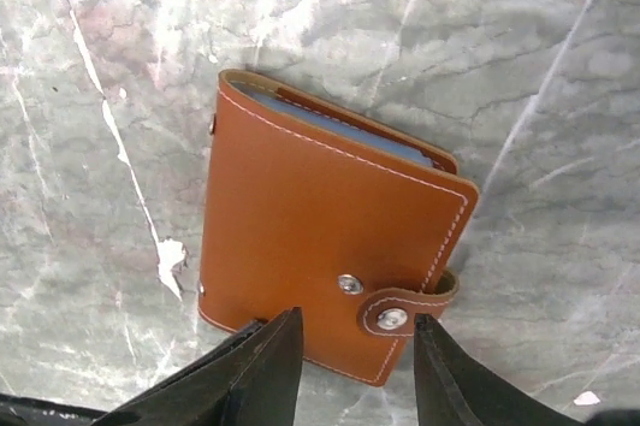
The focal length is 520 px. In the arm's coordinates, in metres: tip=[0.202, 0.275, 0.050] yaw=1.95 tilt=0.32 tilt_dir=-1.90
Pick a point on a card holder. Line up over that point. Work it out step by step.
Card holder: pixel (342, 201)
Going straight down, the gripper lands at: (373, 274)
Offset right in the picture: about -0.009 m
Offset up in the picture: about 0.025 m
Picture right, in the arm's axes = (cos(yaw), sin(yaw)) = (cos(1.95), sin(1.95)) = (-0.370, 0.929)
Picture up, in the arm's axes = (-sin(yaw), cos(yaw)) = (-0.929, -0.370)
Move = offset right * picture right + offset up * picture up = -0.009 * (-0.370, 0.929) + 0.025 * (-0.929, -0.370) = (-0.020, -0.018) m
Target = tip + move = (0.202, 0.275) + (-0.020, -0.018) = (0.182, 0.257) m
Distance to move = sqrt((-0.020)^2 + (-0.018)^2) = 0.027 m
Lined up before moving (within 0.02 m)? 0.027 >= 0.02, so no
